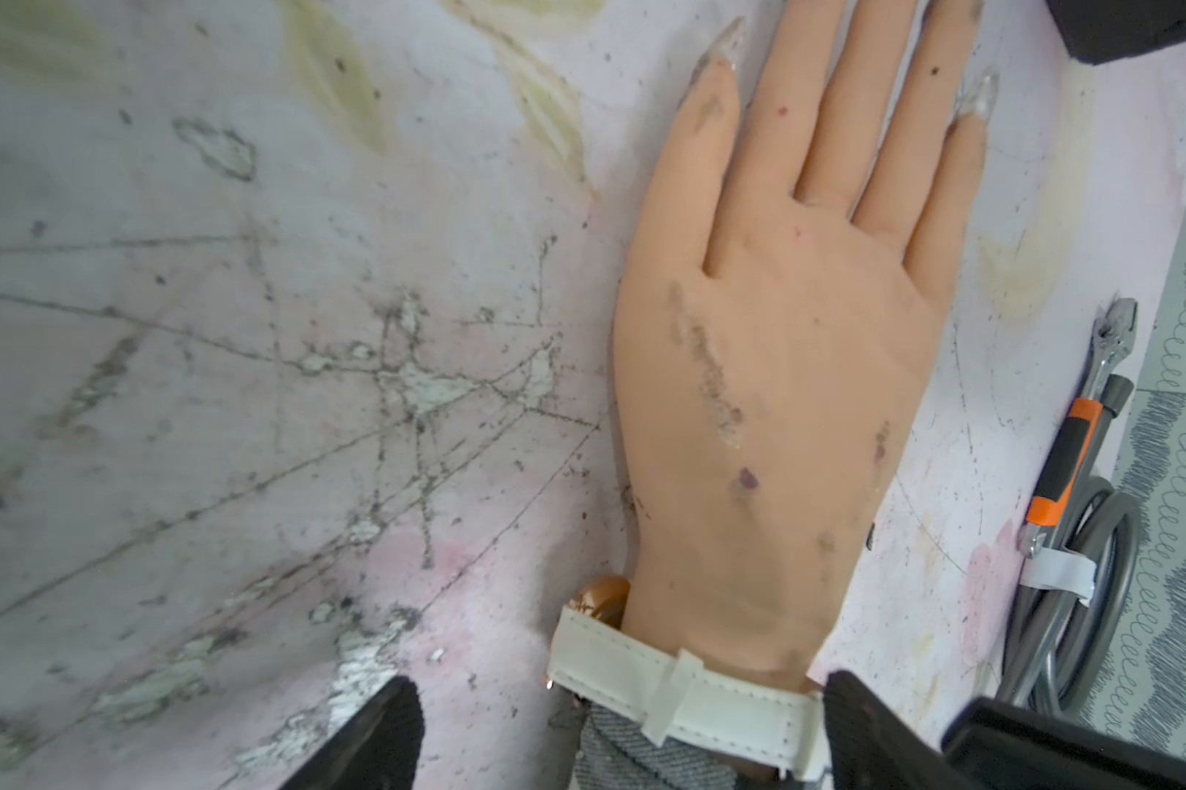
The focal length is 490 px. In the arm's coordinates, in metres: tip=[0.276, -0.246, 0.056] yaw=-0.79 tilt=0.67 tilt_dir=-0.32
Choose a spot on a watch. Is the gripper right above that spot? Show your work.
Watch: at (719, 708)
Spot straight below the gripper: (561, 639)
Offset right in the picture: about 0.026 m
Offset up in the picture: about -0.011 m
Picture right, in the arm's axes = (cos(yaw), sin(yaw)) = (cos(-0.79), sin(-0.79)) = (0.704, -0.710)
Picture up, in the arm's axes = (-sin(yaw), cos(yaw)) = (0.710, 0.704)
Move = offset right * picture right + offset up * picture up = 0.026 * (0.704, -0.710) + (-0.011) * (0.710, 0.704) = (0.010, -0.026) m
New position = tip + move = (0.276, -0.246) + (0.010, -0.026) = (0.286, -0.272) m
Length of the move = sqrt(0.010^2 + (-0.026)^2) = 0.028 m
Lined up (within 0.02 m)? 0.028 >= 0.02, so no
